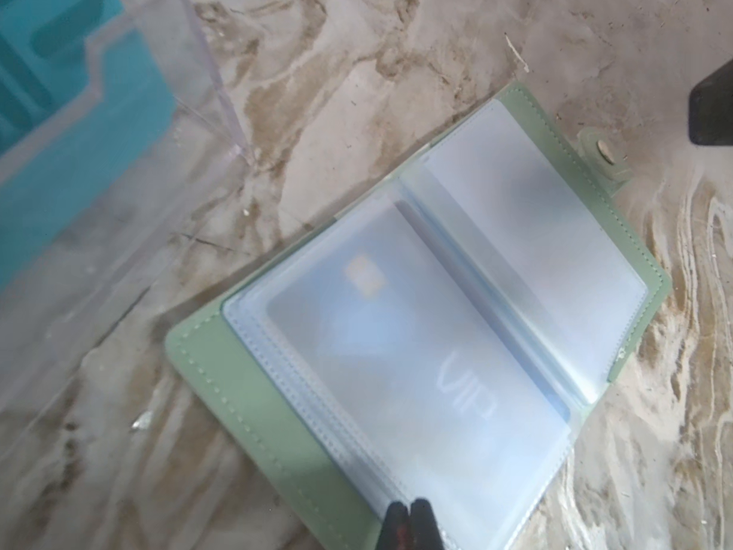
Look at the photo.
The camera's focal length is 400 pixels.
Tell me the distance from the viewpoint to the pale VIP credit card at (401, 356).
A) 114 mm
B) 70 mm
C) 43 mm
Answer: A) 114 mm
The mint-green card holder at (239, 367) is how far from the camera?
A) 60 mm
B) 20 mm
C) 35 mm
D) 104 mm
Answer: D) 104 mm
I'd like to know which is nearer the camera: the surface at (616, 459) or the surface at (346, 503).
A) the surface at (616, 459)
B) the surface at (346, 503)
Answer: B) the surface at (346, 503)
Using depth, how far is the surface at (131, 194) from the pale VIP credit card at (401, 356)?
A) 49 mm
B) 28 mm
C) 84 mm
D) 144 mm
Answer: C) 84 mm
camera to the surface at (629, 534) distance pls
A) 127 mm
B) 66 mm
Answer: A) 127 mm
